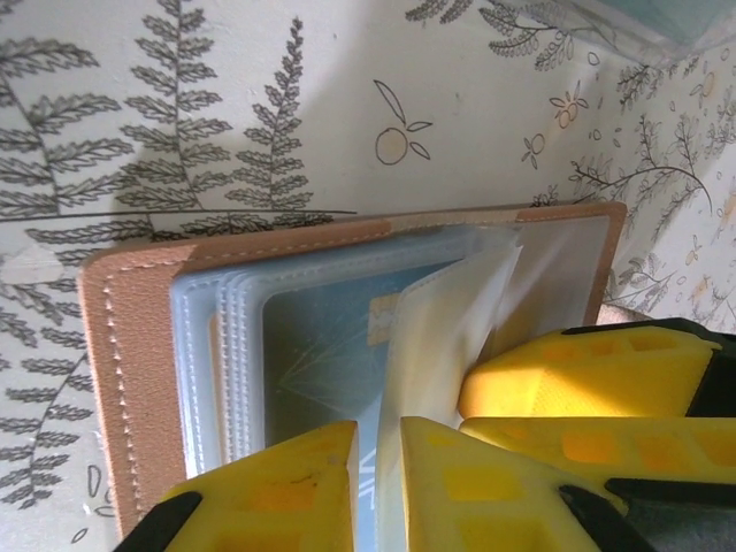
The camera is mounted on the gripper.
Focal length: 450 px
**Which is closest to the camera between point (710, 129) and point (330, 208)?**
Point (330, 208)

**What's the camera's distance to point (9, 339)? Roughly is fine. Write numbers in words.**
Seven centimetres

**Distance from camera: which is greater, point (452, 505) or point (619, 467)?**
Point (619, 467)

**Can you tell how far the blue-teal credit card near (316, 355) is from the camera? Roughly is fine. Write numbers in words.**
Nine centimetres

**What's the camera depth reading for point (450, 372)? Roughly is fine. Write numbers in words.**
Twelve centimetres

**the depth at point (488, 461)? Roughly is fine. Write numbers in words.**
Seven centimetres

